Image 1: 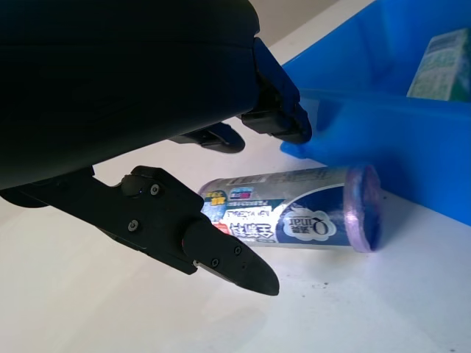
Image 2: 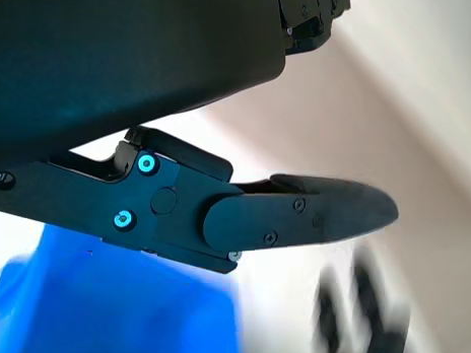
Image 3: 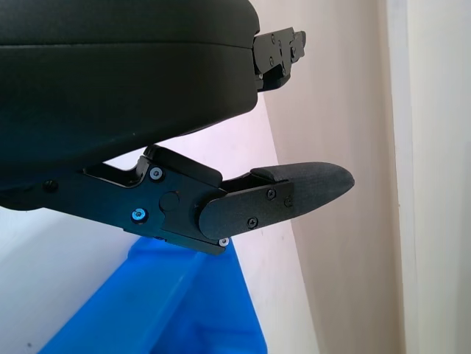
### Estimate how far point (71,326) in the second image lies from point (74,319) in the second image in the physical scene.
It's about 0.5 cm.

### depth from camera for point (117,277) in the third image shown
That's 20.4 cm.

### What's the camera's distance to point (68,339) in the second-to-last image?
Depth: 27.5 cm.

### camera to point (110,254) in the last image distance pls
Its depth is about 21.2 cm.

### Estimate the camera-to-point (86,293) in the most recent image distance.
Estimated at 19.3 cm.

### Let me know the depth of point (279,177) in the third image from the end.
Somewhere near 13.1 cm.

